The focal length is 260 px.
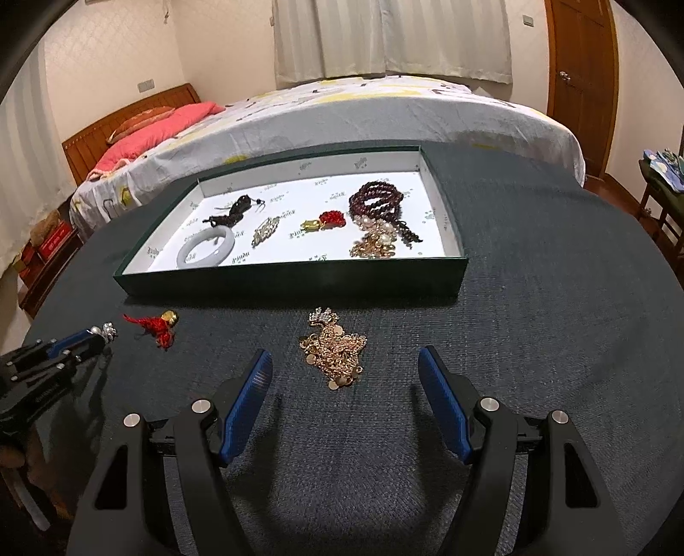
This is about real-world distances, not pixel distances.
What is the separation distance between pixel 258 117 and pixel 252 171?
1.060ft

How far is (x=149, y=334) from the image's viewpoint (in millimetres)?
183

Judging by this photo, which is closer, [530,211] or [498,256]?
[498,256]

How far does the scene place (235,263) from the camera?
0.228m

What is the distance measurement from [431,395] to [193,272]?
0.177 metres

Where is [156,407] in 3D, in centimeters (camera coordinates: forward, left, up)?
(13.7, 13.6, -8.7)

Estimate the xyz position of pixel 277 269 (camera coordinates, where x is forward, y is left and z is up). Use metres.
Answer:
(0.164, 0.044, 0.011)

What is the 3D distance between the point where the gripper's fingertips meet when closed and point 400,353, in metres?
0.037

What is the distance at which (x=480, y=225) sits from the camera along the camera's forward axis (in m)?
0.219

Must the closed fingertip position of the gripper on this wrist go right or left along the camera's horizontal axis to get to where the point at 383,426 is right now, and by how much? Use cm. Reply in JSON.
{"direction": "right", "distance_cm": 1.8}

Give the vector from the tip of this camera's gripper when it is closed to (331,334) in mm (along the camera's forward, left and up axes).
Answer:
(33, 10, 6)

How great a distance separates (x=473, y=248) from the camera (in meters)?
0.200

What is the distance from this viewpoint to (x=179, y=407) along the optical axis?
137 mm

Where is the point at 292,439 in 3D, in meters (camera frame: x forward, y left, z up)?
(0.122, 0.029, -0.082)

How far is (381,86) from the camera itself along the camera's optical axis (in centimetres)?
71.8

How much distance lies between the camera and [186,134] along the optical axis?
867 mm

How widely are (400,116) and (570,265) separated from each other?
434 mm

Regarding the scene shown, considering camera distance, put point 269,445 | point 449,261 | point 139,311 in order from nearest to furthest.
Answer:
point 269,445 → point 449,261 → point 139,311

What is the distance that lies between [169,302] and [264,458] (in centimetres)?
17.1

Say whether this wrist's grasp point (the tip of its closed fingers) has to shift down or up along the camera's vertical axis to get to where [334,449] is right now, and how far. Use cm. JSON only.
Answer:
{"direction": "down", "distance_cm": 4.7}

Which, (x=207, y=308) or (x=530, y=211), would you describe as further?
(x=530, y=211)

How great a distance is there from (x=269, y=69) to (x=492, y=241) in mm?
2155

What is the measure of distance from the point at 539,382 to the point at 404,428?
87 mm

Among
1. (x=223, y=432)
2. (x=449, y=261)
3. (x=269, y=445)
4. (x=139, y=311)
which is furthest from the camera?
(x=139, y=311)

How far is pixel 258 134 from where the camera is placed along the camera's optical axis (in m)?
0.520

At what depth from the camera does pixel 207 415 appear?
0.220 ft

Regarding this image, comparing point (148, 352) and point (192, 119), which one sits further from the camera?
point (192, 119)
